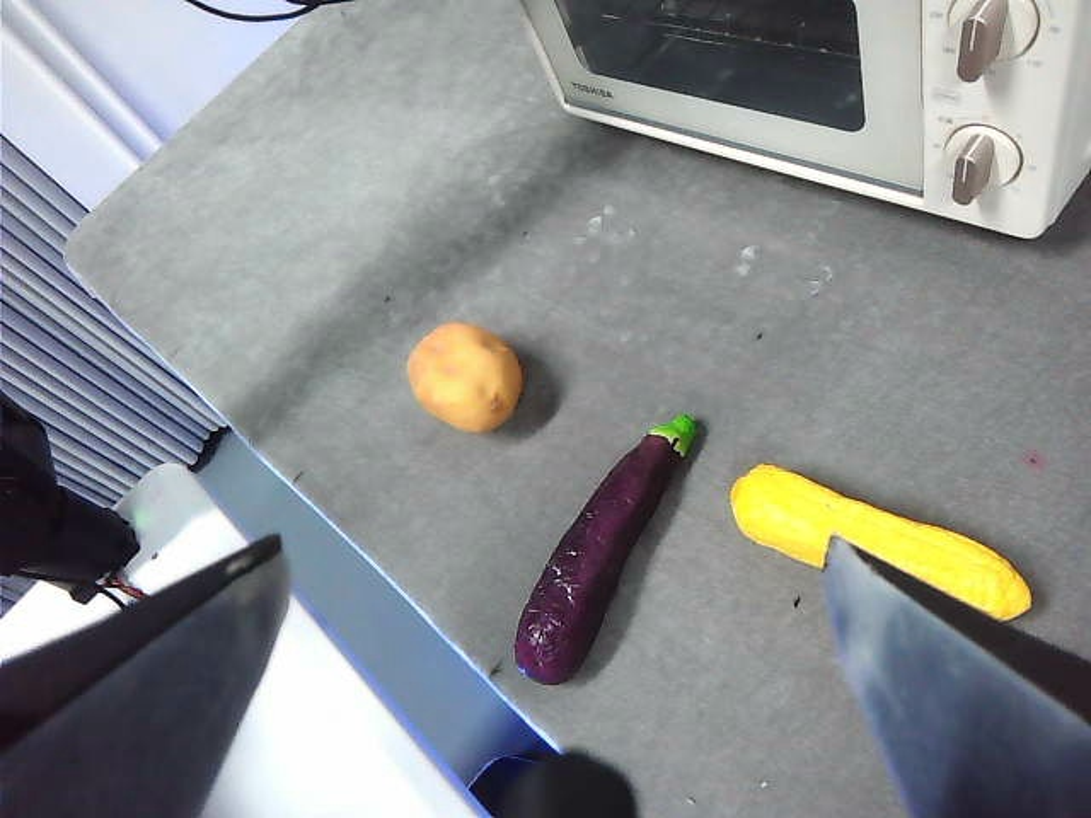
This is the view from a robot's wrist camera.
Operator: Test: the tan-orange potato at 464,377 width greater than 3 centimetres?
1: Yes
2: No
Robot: 1
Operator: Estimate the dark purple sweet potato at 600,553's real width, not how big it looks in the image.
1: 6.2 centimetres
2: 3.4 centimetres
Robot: 2
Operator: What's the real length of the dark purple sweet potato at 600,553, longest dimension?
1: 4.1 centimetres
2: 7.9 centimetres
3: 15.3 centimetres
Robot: 3
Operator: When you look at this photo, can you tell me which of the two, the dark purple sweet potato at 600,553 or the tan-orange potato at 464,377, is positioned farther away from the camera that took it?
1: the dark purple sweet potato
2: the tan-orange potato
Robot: 2
